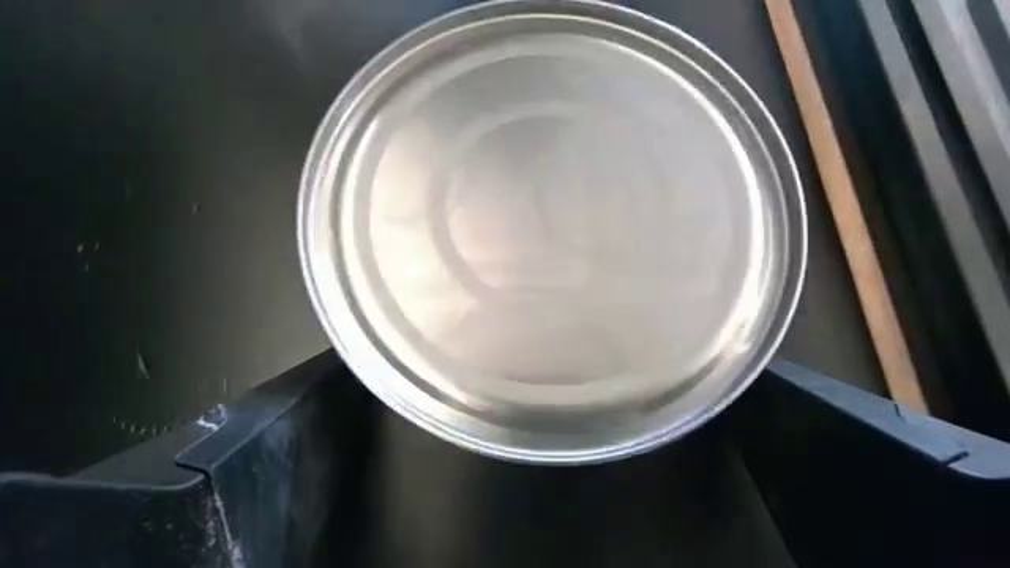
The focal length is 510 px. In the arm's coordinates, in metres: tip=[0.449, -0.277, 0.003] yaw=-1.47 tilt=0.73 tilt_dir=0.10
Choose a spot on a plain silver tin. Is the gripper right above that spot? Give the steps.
Plain silver tin: pixel (553, 218)
Where the gripper would land: (554, 372)
Gap right in the image ≈ -0.003 m
Gap up in the image ≈ 0.018 m
Image right, in the arm's axes = (cos(yaw), sin(yaw)) = (cos(-1.47), sin(-1.47)) = (0.101, -0.995)
Image up, in the arm's axes = (-sin(yaw), cos(yaw)) = (0.995, 0.101)
Move = gap right · image right + gap up · image up = -0.003 · (0.101, -0.995) + 0.018 · (0.995, 0.101) = (0.018, 0.005) m
Target = tip + move = (0.449, -0.277) + (0.018, 0.005) = (0.467, -0.272) m
Length of the move = √(0.018² + 0.005²) = 0.019 m
Lined up (within 0.02 m)? 0.019 < 0.02, so yes
